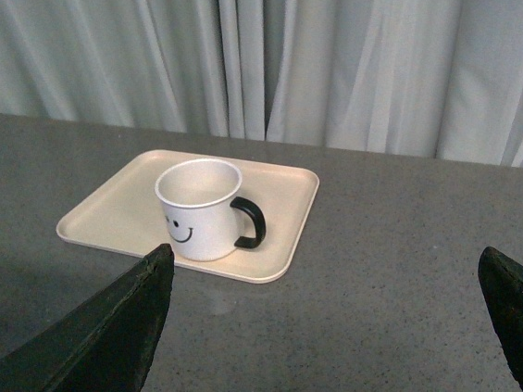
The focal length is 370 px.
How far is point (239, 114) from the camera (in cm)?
67.3
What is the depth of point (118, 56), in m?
0.683
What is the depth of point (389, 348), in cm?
33.3
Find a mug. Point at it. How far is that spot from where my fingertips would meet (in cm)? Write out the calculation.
Where the fingertips would meet: pixel (325, 257), depth ≈ 10.0 cm
Mug: pixel (196, 190), depth ≈ 47.1 cm
Ahead = object depth − fingertip depth = 47.1 − 10.0 = 37.1 cm
Right of the fingertips ≈ -13.5 cm
Down from the fingertips ≈ -0.2 cm
Total distance = √(ahead² + right² + down²) = √(37.1² + (-13.5)² + (-0.2)²) = 39.5 cm
